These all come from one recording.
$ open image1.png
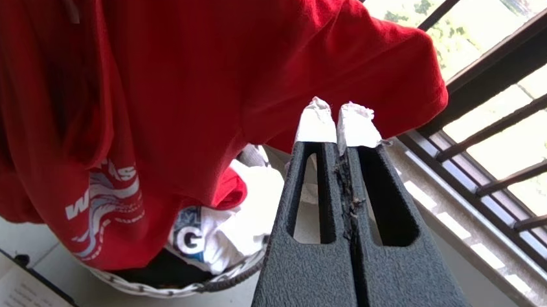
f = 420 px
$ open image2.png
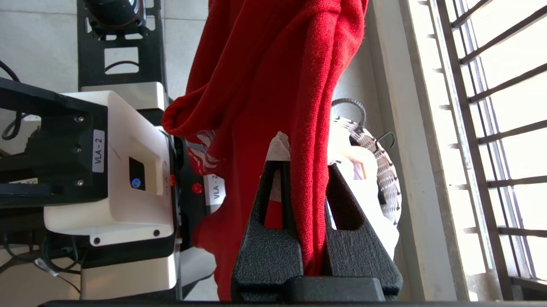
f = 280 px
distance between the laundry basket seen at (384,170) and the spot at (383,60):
58cm
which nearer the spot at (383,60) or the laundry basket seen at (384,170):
the laundry basket seen at (384,170)
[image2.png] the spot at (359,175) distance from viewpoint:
73cm
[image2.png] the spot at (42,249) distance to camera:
44cm
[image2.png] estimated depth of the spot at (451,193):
82cm
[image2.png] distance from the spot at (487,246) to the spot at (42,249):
104cm
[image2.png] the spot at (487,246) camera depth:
79cm
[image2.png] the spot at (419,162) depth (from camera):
94cm
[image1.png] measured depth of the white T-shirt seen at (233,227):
70cm
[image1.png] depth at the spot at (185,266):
69cm
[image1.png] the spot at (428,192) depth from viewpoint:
100cm
